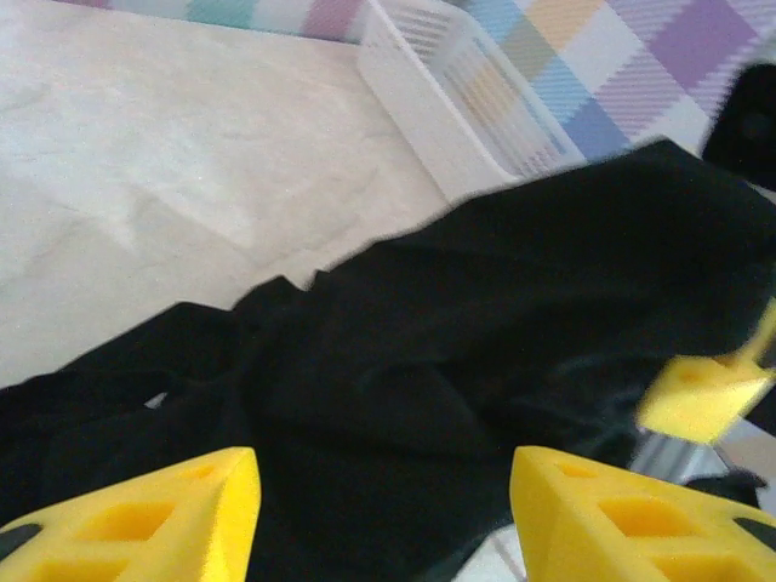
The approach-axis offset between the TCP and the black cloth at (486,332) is 58 mm.
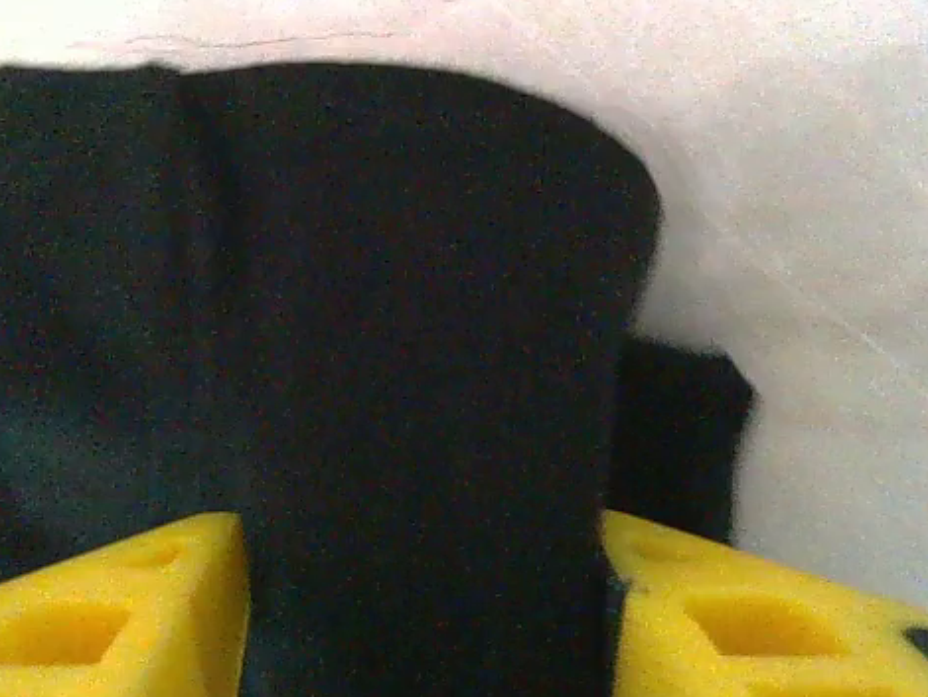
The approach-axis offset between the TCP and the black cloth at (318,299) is 19 mm.
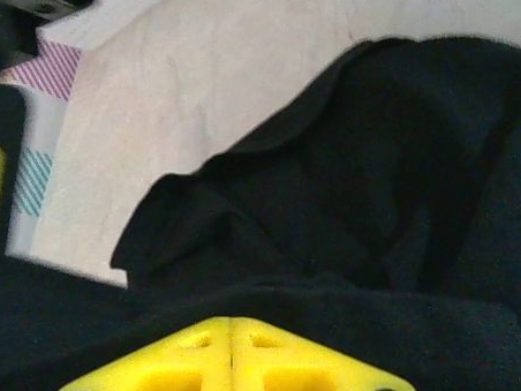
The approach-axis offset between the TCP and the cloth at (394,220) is 96 mm.
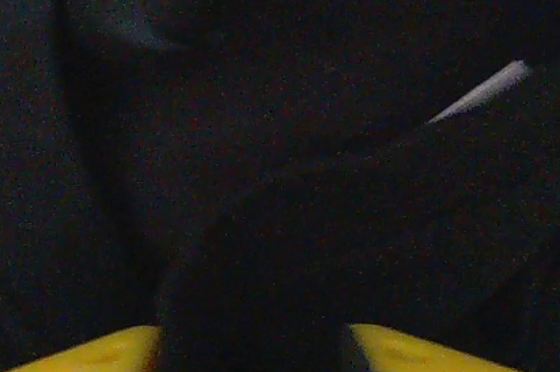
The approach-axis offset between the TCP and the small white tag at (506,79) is 31 mm.
